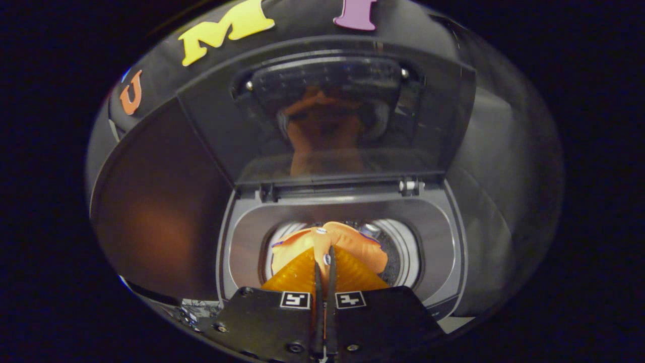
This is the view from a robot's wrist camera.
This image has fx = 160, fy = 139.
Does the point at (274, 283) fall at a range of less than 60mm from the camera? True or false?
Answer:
false
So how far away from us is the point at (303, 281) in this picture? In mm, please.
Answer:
83mm from the camera.
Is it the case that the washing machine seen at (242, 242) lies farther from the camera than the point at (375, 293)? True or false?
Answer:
true
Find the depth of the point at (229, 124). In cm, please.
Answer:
It's 19.5cm away.
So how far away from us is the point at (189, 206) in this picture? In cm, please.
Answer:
Close to 20.4cm.
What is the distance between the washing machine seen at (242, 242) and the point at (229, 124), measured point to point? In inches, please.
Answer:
They're about 8.3in apart.
